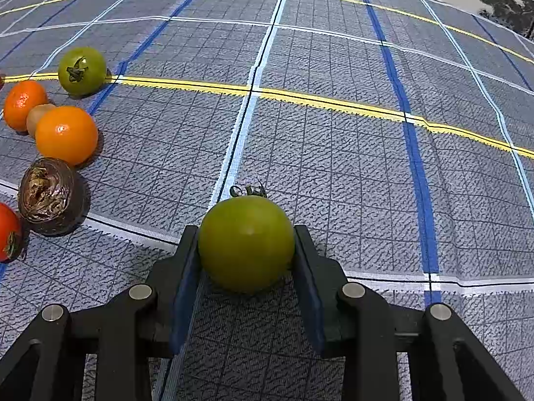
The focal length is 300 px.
### teleop here, will the green tomato fit between the pads at 0.02 meters open?
A) No
B) Yes
A

### What's the depth to the green tomato?
A) 0.093 meters
B) 0.195 meters
A

### Find the depth of the small brown fruit.
A) 0.228 meters
B) 0.510 meters
C) 0.341 meters
D) 0.153 meters
D

### If I drew a straight line from the small brown fruit seen at (39,116) to the blue plaid cloth seen at (344,130), how long would it be?
A) 0.188 meters
B) 0.272 meters
A

